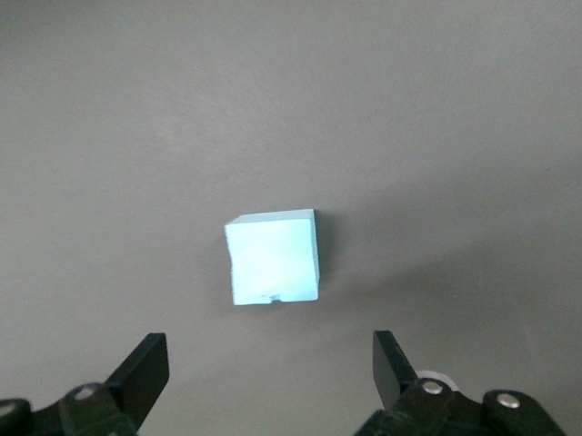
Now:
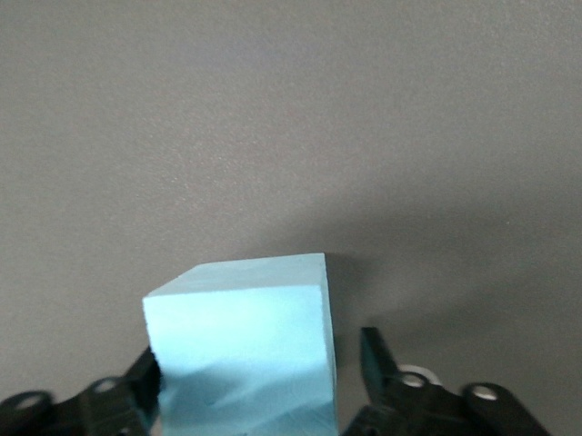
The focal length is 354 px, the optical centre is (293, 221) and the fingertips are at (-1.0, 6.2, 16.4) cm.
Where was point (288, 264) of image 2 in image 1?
[295, 213]
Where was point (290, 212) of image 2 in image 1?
[296, 185]
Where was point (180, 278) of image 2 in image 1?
[238, 219]
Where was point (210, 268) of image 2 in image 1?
[251, 215]
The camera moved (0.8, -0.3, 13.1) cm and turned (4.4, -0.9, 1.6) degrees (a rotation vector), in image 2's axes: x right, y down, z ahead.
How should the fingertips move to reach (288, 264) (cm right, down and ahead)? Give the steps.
Match in image 1: (295, 213)
Lens distortion: small
With the camera's turn undone = (295, 213) rotated by (-4.4, 0.9, -1.6) degrees = (301, 240)
Parallax in y = 240 - 264 = -24 px
Pixels from centre = 240 - 221 = 19 px
Depth = (focal length * move down - pixels from centre * move ahead) / parallax = (354 * (-0.3) - 19 * 13.1) / (-24) = (-106.2 - 248.9) / (-24) = -355.1 / (-24) = 14.8 cm
Right of the camera = (x - centre x) * depth / focal length = (288 - 293) * 14.8 / 354 = -0.2 cm
Down from the camera = (y - centre y) * depth / focal length = (264 - 221) * 14.8 / 354 = 1.8 cm
Offset = (right, down, depth) - fingertips = (-0.2, 1.8, 14.8) - (-1.0, 6.2, 16.4) = (0.8, -4.4, -1.6) cm
Would the fingertips close on that exact spot? no
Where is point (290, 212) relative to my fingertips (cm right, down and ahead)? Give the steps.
Match in image 1: (296, 185)
Lens distortion: small
With the camera's turn undone = (296, 185) rotated by (-4.4, 0.9, -1.6) degrees = (301, 212)
Parallax in x = 301 - 290 = 11 px
Pixels from centre = 301 - 293 = 8 px
Depth = (focal length * move right - pixels from centre * move ahead) / parallax = (354 * 0.8 - 8 * 13.1) / 11 = (283.2 - 104.8) / 11 = 178.4 / 11 = 16.2 cm
Right of the camera = (x - centre x) * depth / focal length = (290 - 293) * 16.2 / 354 = -0.1 cm
Down from the camera = (y - centre y) * depth / focal length = (212 - 221) * 16.2 / 354 = -0.4 cm
Offset = (right, down, depth) - fingertips = (-0.1, -0.4, 16.2) - (-1.0, 6.2, 16.4) = (0.9, -6.6, -0.2) cm
Would the fingertips close on that exact spot? no
